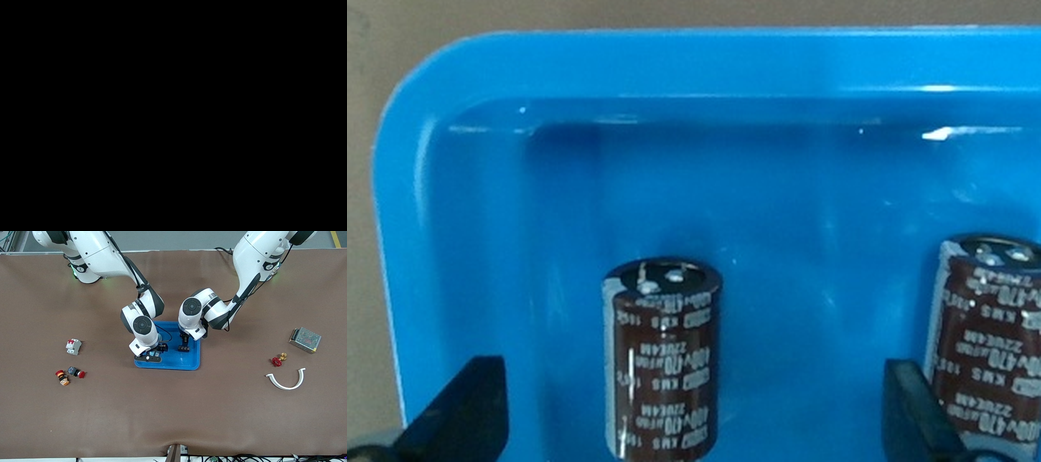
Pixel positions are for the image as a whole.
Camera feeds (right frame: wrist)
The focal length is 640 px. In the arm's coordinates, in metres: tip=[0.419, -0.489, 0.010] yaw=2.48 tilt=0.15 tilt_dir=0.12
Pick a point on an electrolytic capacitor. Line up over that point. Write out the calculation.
Electrolytic capacitor: pixel (662, 363)
Spot straight below the gripper: (694, 395)
Error right in the image ≈ -0.005 m
Error up in the image ≈ 0.016 m
Image right, in the arm's axes = (cos(yaw), sin(yaw)) = (cos(2.48), sin(2.48)) = (-0.789, 0.614)
Image up, in the arm's axes = (-sin(yaw), cos(yaw)) = (-0.614, -0.789)
Move = error right · image right + error up · image up = -0.005 · (-0.789, 0.614) + 0.016 · (-0.614, -0.789) = (-0.006, -0.016) m
New position = tip + move = (0.419, -0.489) + (-0.006, -0.016) = (0.413, -0.505) m
Distance to move = √((-0.006)² + (-0.016)²) = 0.017 m
Already lined up (within 0.02 m)? 0.017 < 0.02, so yes
